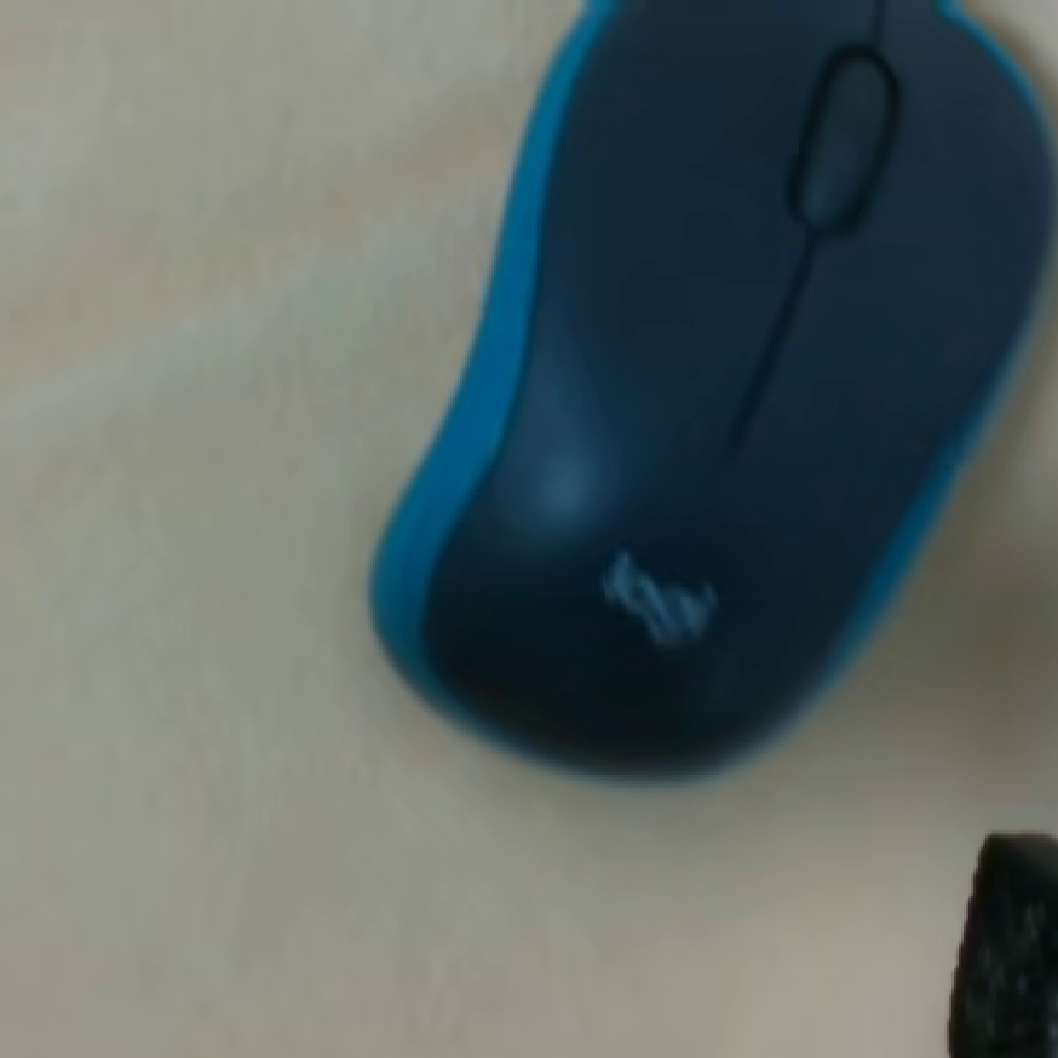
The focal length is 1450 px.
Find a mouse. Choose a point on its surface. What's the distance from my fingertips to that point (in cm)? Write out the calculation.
Where the fingertips would meet: at (387, 962), depth ~ 12.0 cm
Mouse: at (773, 277), depth ~ 14.5 cm
Ahead = object depth - fingertip depth = 14.5 - 12.0 = 2.5 cm
Right of the fingertips ~ 3.9 cm
Down from the fingertips ~ -6.1 cm
Distance = sqrt(ahead**2 + right**2 + down**2) = sqrt(2.5**2 + 3.9**2 + (-6.1)**2) = 7.7 cm
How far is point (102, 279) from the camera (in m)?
0.184
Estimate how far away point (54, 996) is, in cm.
21.6
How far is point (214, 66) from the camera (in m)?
0.176
